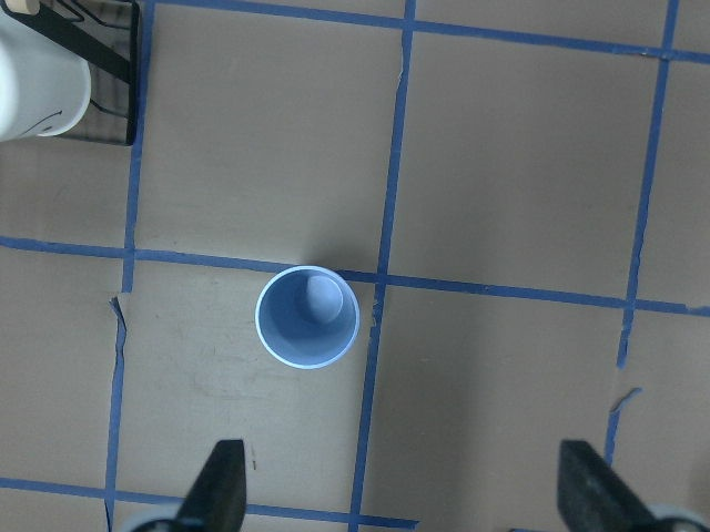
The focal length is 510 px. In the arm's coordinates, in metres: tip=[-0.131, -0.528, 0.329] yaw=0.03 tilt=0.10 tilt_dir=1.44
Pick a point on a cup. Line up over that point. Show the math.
Cup: at (306, 307)
Spot straight below the gripper: (369, 323)
Offset right in the picture ≈ -0.060 m
Offset up in the picture ≈ 0.017 m
Picture right, in the arm's axes = (cos(yaw), sin(yaw)) = (cos(0.03), sin(0.03)) = (1.000, 0.030)
Picture up, in the arm's axes = (-sin(yaw), cos(yaw)) = (-0.030, 1.000)
Move = offset right × picture right + offset up × picture up = -0.060 × (1.000, 0.030) + 0.017 × (-0.030, 1.000) = (-0.061, 0.015) m
New position = tip + move = (-0.131, -0.528) + (-0.061, 0.015) = (-0.192, -0.513) m
Length of the move = √((-0.061)² + 0.015²) = 0.063 m
Lined up to begin with (within 0.02 m)? 0.063 ≥ 0.02, so no
